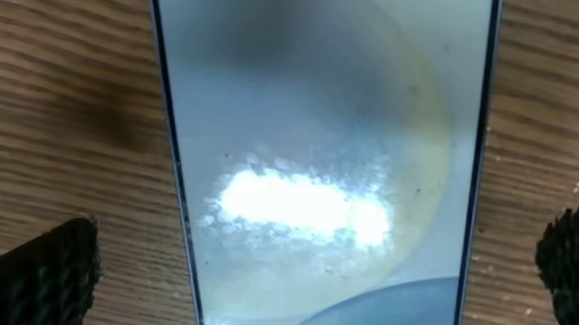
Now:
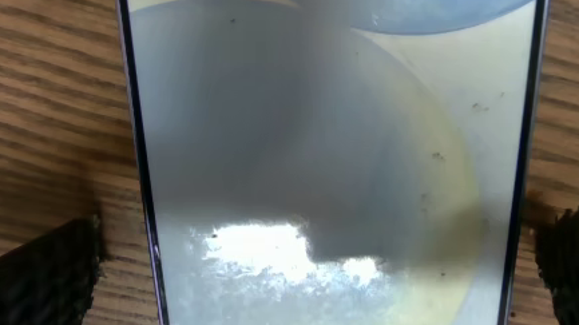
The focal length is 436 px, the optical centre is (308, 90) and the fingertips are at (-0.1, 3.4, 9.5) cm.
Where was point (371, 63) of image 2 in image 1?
[356, 10]
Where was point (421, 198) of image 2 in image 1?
[399, 126]
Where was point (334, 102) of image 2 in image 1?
[326, 43]
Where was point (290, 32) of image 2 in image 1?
out of view
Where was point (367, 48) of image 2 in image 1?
out of view
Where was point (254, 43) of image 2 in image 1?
out of view
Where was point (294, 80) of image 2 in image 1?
[292, 25]
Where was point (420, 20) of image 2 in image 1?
out of view
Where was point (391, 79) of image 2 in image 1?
[373, 23]
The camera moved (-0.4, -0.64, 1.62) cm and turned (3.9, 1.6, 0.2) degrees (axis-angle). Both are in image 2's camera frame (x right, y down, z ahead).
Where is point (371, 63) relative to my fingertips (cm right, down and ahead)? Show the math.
Same point in image 1: (356, 10)
Lens distortion: small
Corrected for the turn = (356, 10) rotated by (-3.9, -1.6, -0.2) degrees = (343, 40)
Parallax in x = 343 − 371 = -28 px
Pixels from centre = 343 − 308 = 35 px
Depth = (focal length × move right − pixels from centre × move ahead) ÷ parallax = (436 × (-0.4) − 35 × 1.62) ÷ (-28) = (-174.4 − 56.7) ÷ (-28) = -231.1 ÷ (-28) = 8.3 cm
Right of the camera = (x − centre x) × depth ÷ focal length = (371 − 308) × 8.3 ÷ 436 = 1.2 cm
Down from the camera = (y − centre y) × depth ÷ focal length = (63 − 90) × 8.3 ÷ 436 = -0.5 cm
Offset = (right, down, depth) − fingertips = (1.2, -0.5, 8.3) − (-0.1, 3.4, 9.5) = (1.3, -3.9, -1.2) cm
Would the fingertips close on that exact spot? no
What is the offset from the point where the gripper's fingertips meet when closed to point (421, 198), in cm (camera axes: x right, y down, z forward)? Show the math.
Same point in image 1: (399, 126)
Lens distortion: small
Corrected for the turn = (399, 126) rotated by (-3.9, -1.6, -0.2) degrees = (387, 156)
Parallax in y = 156 − 198 = -42 px
Pixels from centre = 156 − 90 = 66 px
Depth = (focal length × move down − pixels from centre × move ahead) ÷ parallax = (436 × (-0.64) − 66 × 1.62) ÷ (-42) = (-279.04 − 106.92) ÷ (-42) = -385.96 ÷ (-42) = 9.2 cm
Right of the camera = (x − centre x) × depth ÷ focal length = (421 − 308) × 9.2 ÷ 436 = 2.4 cm
Down from the camera = (y − centre y) × depth ÷ focal length = (198 − 90) × 9.2 ÷ 436 = 2.3 cm
Offset = (right, down, depth) − fingertips = (2.4, 2.3, 9.2) − (-0.1, 3.4, 9.5) = (2.5, -1.1, -0.3) cm
Would the fingertips close on that exact spot? maybe
